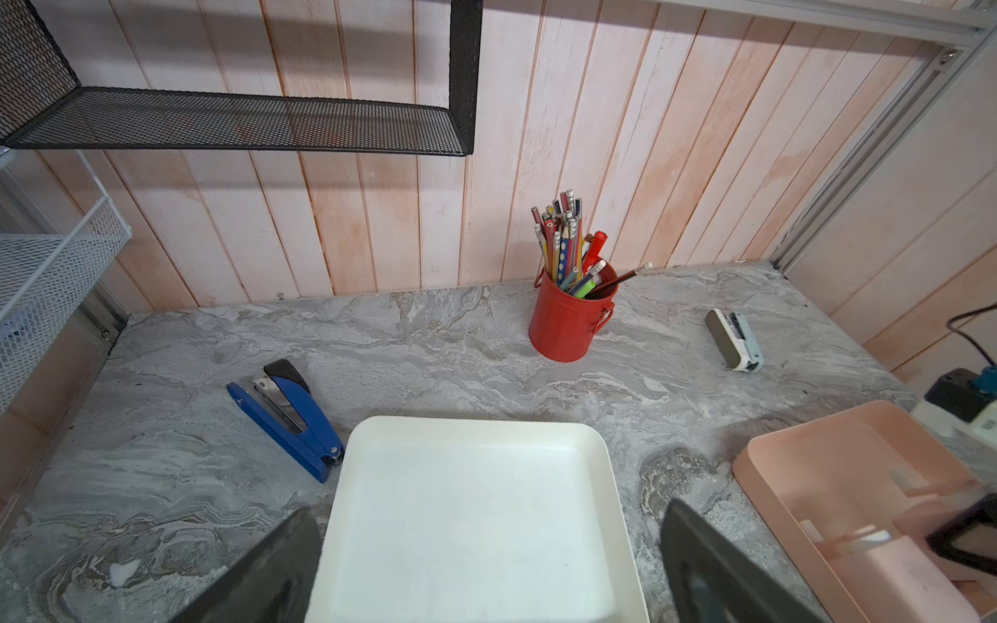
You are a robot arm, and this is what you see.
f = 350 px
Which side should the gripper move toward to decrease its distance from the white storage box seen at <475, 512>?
left
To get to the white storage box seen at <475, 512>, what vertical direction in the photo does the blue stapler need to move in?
down
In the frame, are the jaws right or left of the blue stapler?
right
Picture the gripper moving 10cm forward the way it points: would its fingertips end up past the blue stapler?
no
